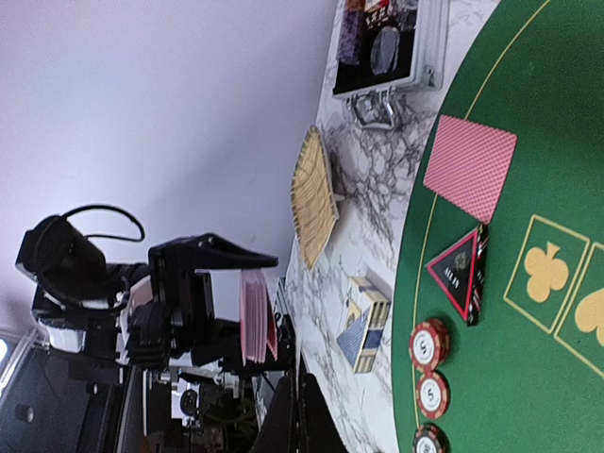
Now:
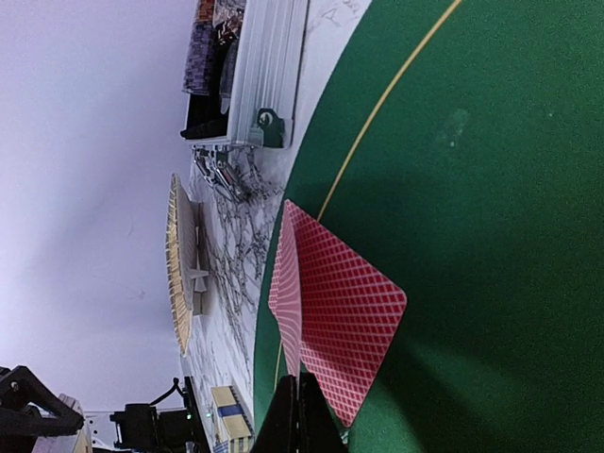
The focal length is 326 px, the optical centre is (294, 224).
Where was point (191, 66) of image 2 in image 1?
[345, 41]
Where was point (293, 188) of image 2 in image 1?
[448, 107]
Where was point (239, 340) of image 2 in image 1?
[383, 230]
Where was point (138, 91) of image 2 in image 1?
[272, 61]
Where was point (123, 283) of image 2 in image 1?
[239, 226]
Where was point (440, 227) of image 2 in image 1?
[527, 105]
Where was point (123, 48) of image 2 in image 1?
[260, 25]
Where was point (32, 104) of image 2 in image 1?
[177, 63]
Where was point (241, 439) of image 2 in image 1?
[381, 303]
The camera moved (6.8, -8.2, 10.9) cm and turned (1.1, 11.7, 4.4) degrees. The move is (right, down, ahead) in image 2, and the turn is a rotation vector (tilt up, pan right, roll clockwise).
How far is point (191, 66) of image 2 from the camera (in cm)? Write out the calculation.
Match in image 1: (345, 41)
Lens distortion: too large to triangulate
Depth ≈ 27.1 cm
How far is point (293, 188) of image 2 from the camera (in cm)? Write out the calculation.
Match in image 1: (448, 107)
Lens distortion: too large to triangulate
Depth ≈ 15.4 cm
